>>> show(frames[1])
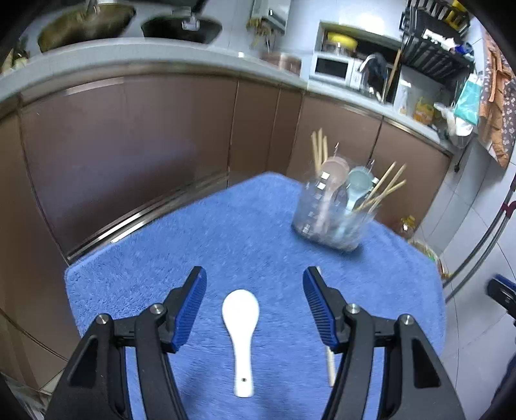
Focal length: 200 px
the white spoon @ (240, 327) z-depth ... 8.1 inches
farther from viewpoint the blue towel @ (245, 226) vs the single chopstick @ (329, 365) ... the blue towel
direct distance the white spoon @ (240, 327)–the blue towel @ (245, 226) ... 7.8 inches
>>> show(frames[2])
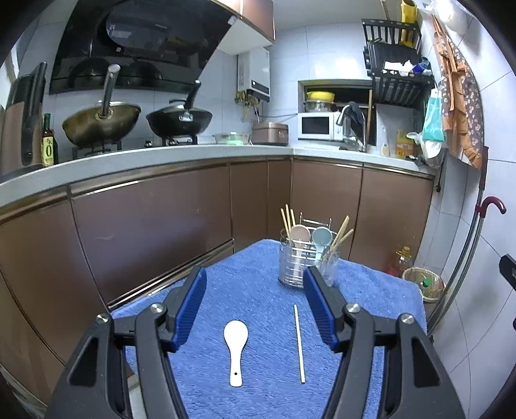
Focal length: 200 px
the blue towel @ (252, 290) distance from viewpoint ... 18.1 inches
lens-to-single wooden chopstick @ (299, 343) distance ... 11.9 inches
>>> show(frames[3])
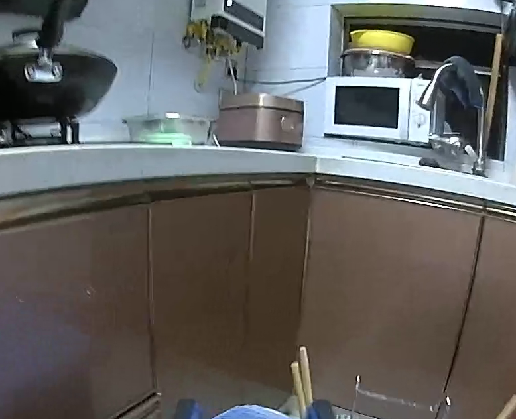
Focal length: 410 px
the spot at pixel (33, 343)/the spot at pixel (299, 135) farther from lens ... the spot at pixel (299, 135)
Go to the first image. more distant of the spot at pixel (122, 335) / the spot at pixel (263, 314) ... the spot at pixel (263, 314)
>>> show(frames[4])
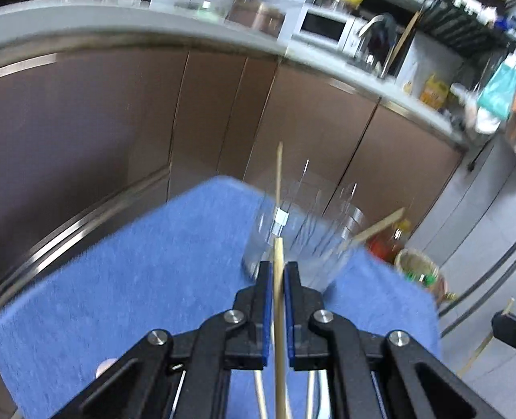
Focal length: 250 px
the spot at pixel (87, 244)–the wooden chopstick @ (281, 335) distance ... 18.6 inches
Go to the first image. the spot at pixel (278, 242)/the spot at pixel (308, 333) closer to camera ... the spot at pixel (308, 333)
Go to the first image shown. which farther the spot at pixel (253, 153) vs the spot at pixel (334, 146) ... the spot at pixel (334, 146)
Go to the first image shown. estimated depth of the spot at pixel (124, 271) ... 9.4 inches
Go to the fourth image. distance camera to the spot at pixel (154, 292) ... 11.8 inches
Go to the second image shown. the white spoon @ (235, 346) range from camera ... 11.4 inches
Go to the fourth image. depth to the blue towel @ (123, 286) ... 11.4 inches
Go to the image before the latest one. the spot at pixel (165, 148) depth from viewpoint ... 21.9 inches
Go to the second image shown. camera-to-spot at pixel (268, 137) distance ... 58.1 inches
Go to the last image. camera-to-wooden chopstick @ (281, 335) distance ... 4.4 inches
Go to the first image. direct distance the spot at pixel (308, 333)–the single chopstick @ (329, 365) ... 2.1 inches
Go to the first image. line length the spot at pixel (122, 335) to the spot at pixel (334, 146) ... 44.0 inches
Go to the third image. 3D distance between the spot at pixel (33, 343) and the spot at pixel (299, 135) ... 47.5 inches
